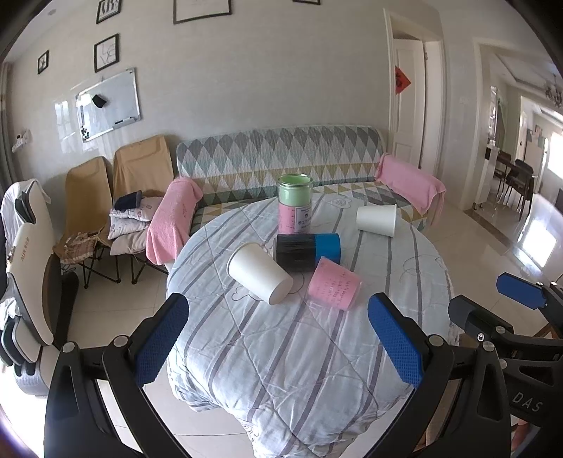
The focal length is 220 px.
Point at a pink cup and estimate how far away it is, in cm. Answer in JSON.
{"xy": [333, 286], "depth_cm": 27.9}
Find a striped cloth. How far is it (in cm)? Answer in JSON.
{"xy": [305, 377], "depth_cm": 21.7}
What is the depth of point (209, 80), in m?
1.20
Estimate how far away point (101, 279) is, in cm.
131.1
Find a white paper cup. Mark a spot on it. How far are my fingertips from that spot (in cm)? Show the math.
Where the fingertips would meet: at (276, 288), depth ≈ 13.1 cm
White paper cup: at (251, 266), depth ≈ 31.3 cm
Forward = object depth − fingertip depth = 31.3 − 13.1 = 18.2 cm
Right of the fingertips ≈ -3.7 cm
Down from the fingertips ≈ 1.6 cm
Straight-line distance = √(forward² + right² + down²) = √(18.2² + (-3.7)² + 1.6²) = 18.6 cm
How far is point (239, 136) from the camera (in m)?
1.38
